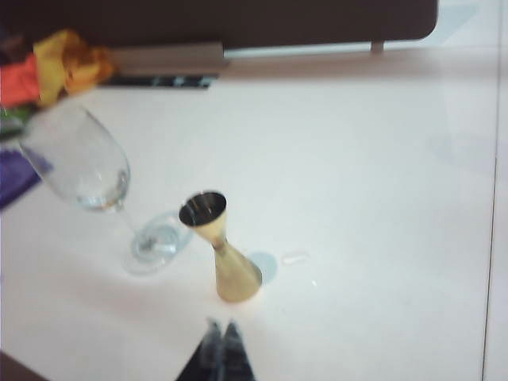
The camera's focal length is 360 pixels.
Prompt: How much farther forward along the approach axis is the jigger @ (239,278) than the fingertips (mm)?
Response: 202

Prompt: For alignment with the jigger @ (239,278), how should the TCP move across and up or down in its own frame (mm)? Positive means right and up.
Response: -15, -186

